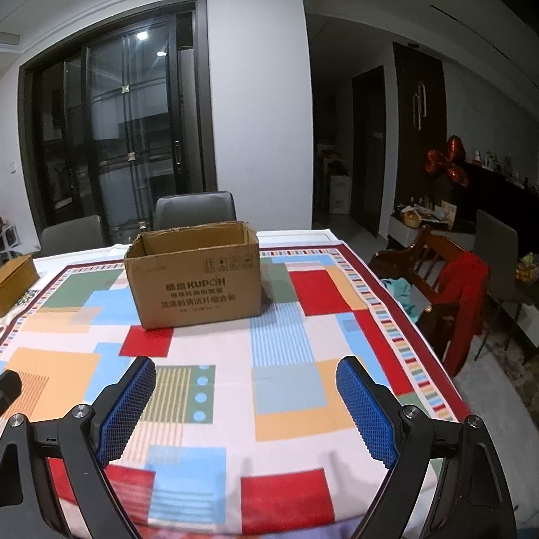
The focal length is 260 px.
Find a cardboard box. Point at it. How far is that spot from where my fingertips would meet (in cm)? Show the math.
Where the fingertips would meet: pixel (248, 356), depth: about 12.9 cm
Cardboard box: pixel (188, 275), depth: about 42.1 cm
Forward = object depth - fingertip depth = 42.1 - 12.9 = 29.2 cm
Right of the fingertips: about -9.8 cm
Down from the fingertips: about -5.3 cm
Distance = sqrt(forward^2 + right^2 + down^2) = sqrt(29.2^2 + (-9.8)^2 + (-5.3)^2) = 31.3 cm
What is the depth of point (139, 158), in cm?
147.0
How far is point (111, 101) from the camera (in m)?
1.227
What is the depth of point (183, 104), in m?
1.293
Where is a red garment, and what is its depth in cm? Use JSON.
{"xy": [462, 281], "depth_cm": 54.1}
